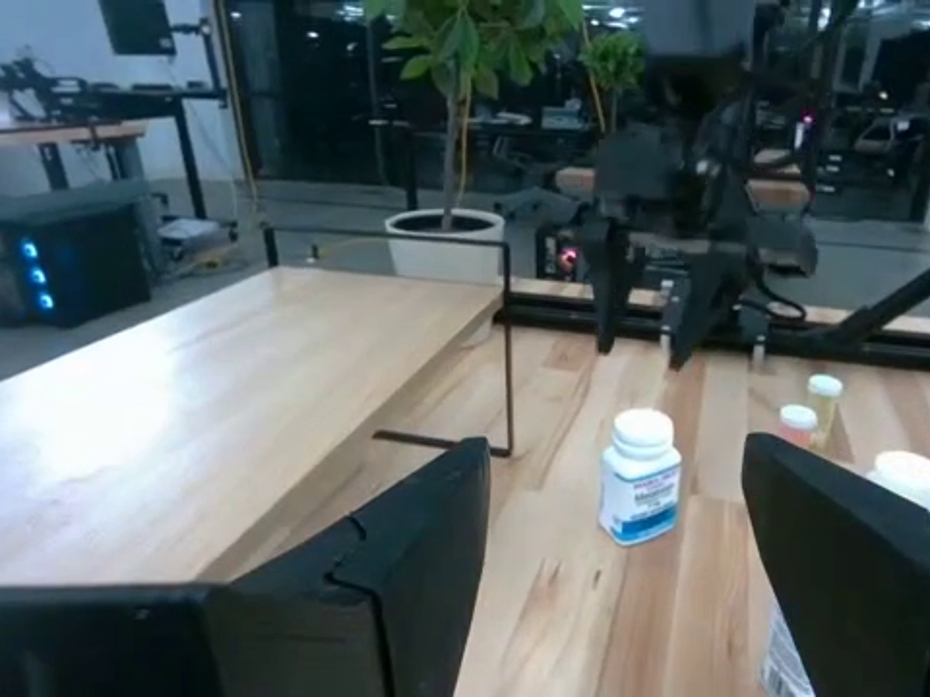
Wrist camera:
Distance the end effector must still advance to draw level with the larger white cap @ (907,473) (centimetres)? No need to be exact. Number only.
23
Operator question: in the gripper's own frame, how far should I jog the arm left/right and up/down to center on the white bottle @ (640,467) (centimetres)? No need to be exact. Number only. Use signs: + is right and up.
[+4, -15]
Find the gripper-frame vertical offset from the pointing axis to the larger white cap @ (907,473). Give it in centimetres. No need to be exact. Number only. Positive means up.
-14
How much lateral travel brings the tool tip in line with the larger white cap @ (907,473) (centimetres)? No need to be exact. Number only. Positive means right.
+20
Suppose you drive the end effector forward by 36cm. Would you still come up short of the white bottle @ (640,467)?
no
